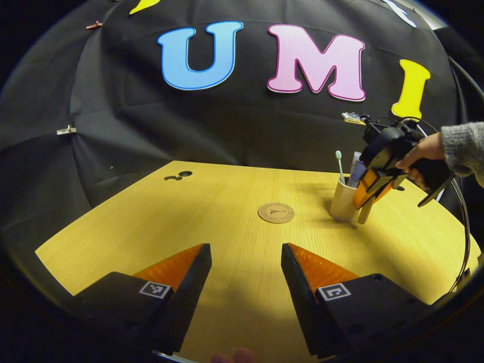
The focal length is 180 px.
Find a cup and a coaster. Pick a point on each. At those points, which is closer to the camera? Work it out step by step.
Cup: pixel (343, 203), depth ≈ 36.9 cm
Coaster: pixel (276, 212), depth ≈ 42.6 cm
Comparison: 36.9 < 42.6
Answer: cup
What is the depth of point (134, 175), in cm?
71.0
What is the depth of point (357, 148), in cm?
61.7
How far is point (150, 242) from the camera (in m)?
0.29
